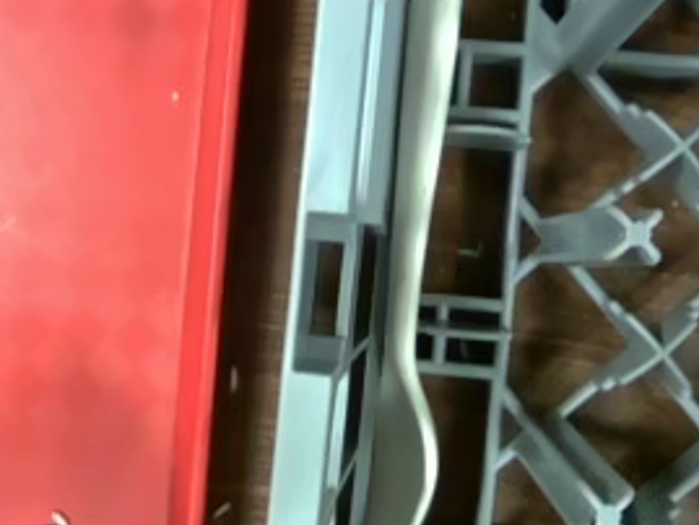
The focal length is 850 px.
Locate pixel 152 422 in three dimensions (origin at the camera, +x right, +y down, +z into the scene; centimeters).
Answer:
(-6.0, 4.8, 25.4)

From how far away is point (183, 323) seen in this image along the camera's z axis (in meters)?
0.253

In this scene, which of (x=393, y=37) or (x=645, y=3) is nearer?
(x=645, y=3)

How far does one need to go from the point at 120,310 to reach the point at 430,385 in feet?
0.315

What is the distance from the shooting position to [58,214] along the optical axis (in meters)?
0.257

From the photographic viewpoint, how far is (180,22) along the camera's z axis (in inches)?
10.03

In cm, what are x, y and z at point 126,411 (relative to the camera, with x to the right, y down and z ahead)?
(-6.8, 4.5, 25.5)

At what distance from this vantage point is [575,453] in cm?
19.5

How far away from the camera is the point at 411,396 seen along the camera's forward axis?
220 mm

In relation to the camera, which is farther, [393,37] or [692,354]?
[692,354]

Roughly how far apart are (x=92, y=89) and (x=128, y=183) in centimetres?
3.1

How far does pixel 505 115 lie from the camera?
0.746 ft

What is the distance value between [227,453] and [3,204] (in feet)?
0.339

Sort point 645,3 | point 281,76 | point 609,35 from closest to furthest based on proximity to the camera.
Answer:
point 645,3, point 609,35, point 281,76

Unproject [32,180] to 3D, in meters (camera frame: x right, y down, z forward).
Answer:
(-0.098, -0.025, 0.257)

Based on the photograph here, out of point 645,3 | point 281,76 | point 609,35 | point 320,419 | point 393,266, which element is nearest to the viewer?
point 320,419

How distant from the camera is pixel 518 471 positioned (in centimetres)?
22.9

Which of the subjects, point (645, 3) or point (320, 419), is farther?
point (645, 3)

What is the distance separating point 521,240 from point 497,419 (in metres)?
0.050

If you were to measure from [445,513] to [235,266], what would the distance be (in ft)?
0.305

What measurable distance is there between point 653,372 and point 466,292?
0.179ft

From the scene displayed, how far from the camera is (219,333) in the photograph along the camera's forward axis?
25.1 centimetres

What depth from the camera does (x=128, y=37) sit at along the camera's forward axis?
25.6 cm
